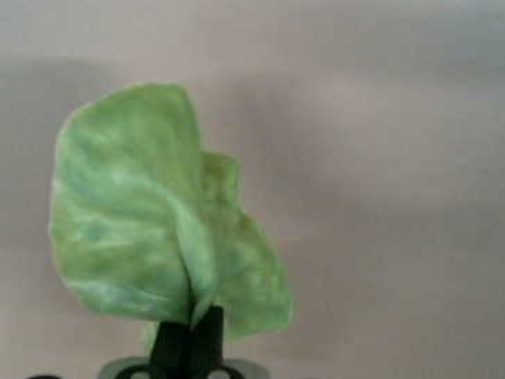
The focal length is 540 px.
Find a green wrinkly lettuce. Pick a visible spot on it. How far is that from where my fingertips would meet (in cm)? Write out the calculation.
Where the fingertips would meet: pixel (192, 353), depth ≈ 16.4 cm
Green wrinkly lettuce: pixel (156, 240), depth ≈ 14.8 cm
Forward = object depth − fingertip depth = 14.8 − 16.4 = -1.6 cm
Right of the fingertips ≈ -0.9 cm
Down from the fingertips ≈ -3.7 cm
Distance = √(forward² + right² + down²) = √((-1.6)² + (-0.9)² + (-3.7)²) = 4.1 cm
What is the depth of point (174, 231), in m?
0.147
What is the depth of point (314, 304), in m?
0.261
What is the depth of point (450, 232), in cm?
24.9
